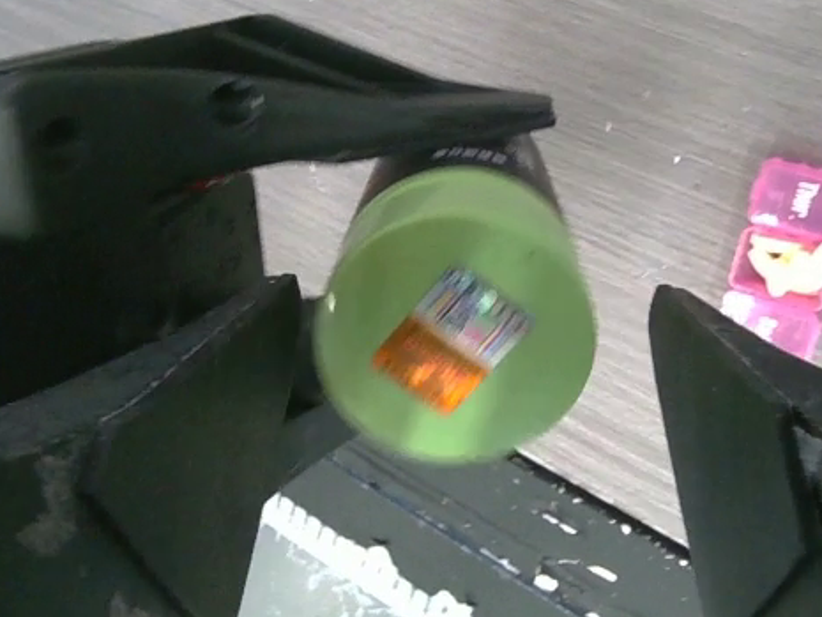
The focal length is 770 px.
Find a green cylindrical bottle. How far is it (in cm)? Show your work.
Pixel: (455, 336)
Edge pixels: (315, 331), (583, 283)
Apparent span = √((583 − 315)² + (331 − 283)²) = 272 px
True span ≈ 4.8 cm
Distance = focal length × true span / apparent span = 770 × 4.8 / 272 = 13.6 cm
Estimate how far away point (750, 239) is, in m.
0.323
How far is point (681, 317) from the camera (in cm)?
12.9
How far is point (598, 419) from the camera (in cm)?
37.9
